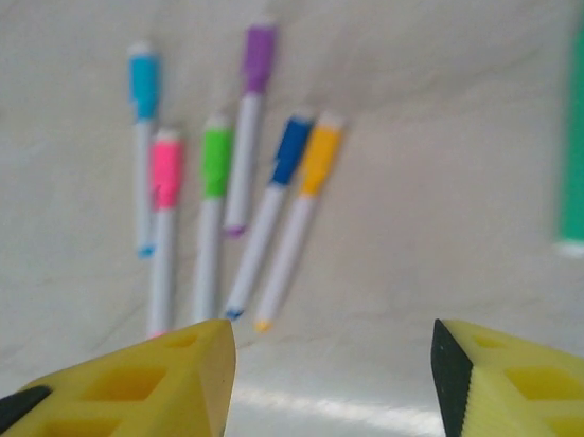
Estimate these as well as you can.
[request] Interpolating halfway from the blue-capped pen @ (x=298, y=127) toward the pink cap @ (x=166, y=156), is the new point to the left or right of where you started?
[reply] left
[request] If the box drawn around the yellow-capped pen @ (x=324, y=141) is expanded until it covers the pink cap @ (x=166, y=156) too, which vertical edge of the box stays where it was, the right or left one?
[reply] right
